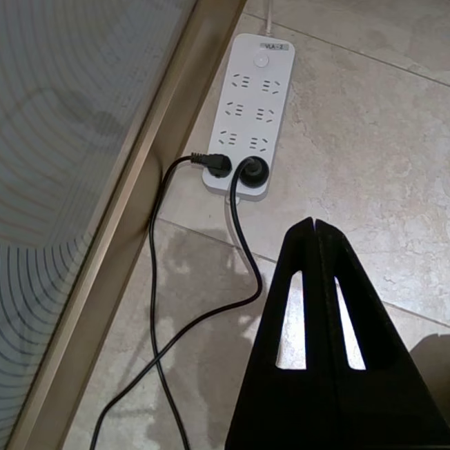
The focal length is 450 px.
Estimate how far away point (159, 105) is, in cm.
51.6
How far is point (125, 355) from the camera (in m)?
0.59
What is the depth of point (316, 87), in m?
0.64
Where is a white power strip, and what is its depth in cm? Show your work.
Position in the image: (261, 55)
Edges: (217, 109), (280, 123)
Apparent size = √((280 - 217)² + (123 - 109)²) = 65 px
Real size ≈ 8.7 cm
Depth = focal length × real size / apparent size = 450 × 8.7 / 65 = 60.2 cm
